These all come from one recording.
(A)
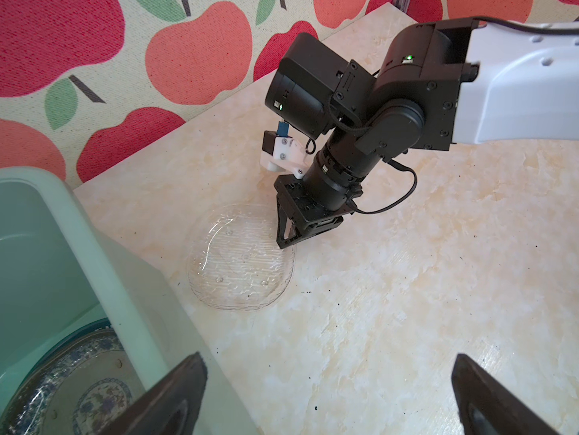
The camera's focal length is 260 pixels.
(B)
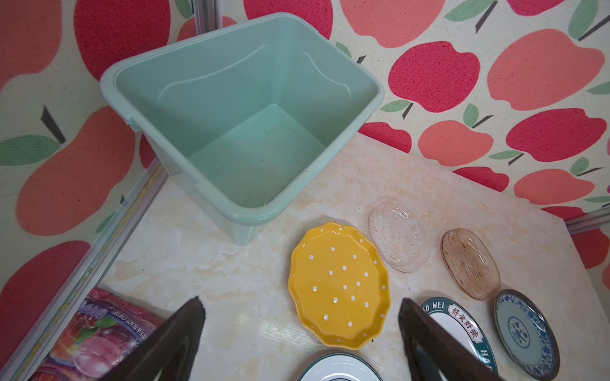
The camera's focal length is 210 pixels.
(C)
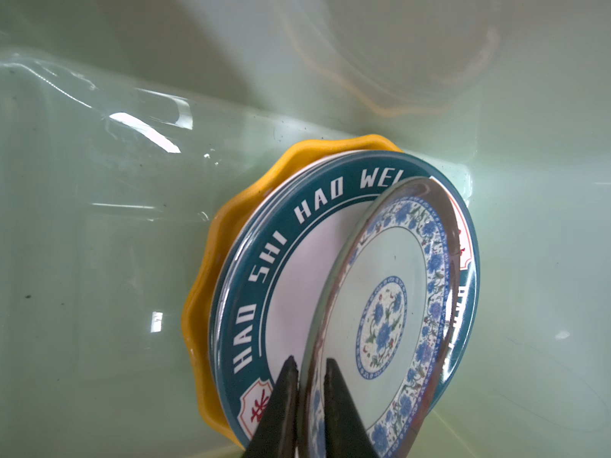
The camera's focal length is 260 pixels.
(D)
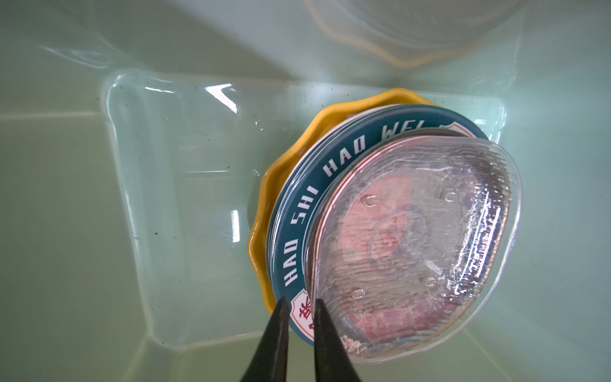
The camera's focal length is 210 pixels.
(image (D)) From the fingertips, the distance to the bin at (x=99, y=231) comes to 12 cm.
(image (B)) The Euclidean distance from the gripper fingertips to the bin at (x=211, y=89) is 38 cm.
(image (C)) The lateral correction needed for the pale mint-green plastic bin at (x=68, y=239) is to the left.
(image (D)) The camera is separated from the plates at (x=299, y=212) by 13 cm.
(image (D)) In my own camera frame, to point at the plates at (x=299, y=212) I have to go up.
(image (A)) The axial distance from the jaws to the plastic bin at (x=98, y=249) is 9 cm.
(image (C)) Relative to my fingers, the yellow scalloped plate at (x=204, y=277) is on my left.
